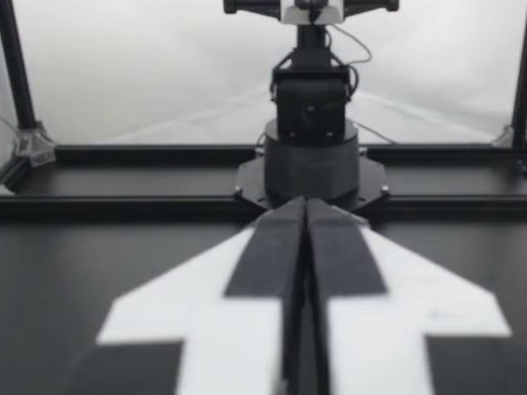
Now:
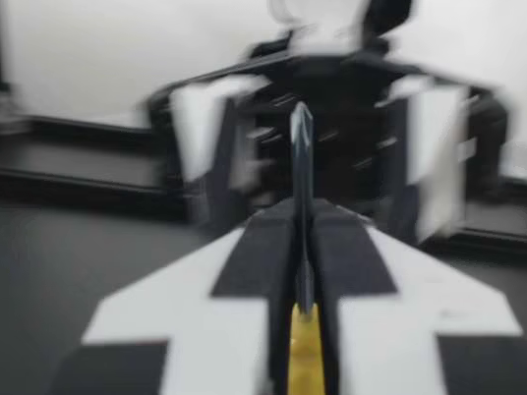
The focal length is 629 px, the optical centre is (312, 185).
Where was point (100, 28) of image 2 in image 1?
[103, 62]
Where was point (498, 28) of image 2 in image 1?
[448, 15]
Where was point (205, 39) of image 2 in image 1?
[195, 59]
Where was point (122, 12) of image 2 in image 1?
[120, 46]
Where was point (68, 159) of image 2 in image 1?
[94, 180]
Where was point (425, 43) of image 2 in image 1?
[387, 36]
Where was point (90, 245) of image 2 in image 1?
[125, 250]
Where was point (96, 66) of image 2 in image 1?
[105, 95]
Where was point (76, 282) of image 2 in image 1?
[119, 282]
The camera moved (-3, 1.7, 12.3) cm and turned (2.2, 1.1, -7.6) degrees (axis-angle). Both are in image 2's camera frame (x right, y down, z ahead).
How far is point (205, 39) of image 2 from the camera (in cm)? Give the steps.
Same point in image 1: (195, 59)
Lens distortion: small
Without the rotation = (195, 59) rotated by (-2.2, -1.1, 7.6) degrees = (199, 68)
Parallax in y = 68 - 39 = 29 px
Pixels from centre = 68 - 185 = -117 px
Depth = (focal length · move down - pixels from centre · move ahead) / parallax = (629 · 1.7 - (-117) · 12.3) / 29 = (1069.3 - (-1439.1)) / 29 = 2508.4 / 29 = 86.5 cm
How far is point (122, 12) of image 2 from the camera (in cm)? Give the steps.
Same point in image 1: (120, 46)
Lens distortion: small
Without the rotation = (120, 46) rotated by (-2.2, -1.1, 7.6) degrees = (127, 46)
Parallax in y = 46 - 12 = 34 px
Pixels from centre = 46 - 185 = -139 px
Depth = (focal length · move down - pixels from centre · move ahead) / parallax = (629 · 1.7 - (-139) · 12.3) / 34 = (1069.3 - (-1709.7)) / 34 = 2779 / 34 = 81.7 cm
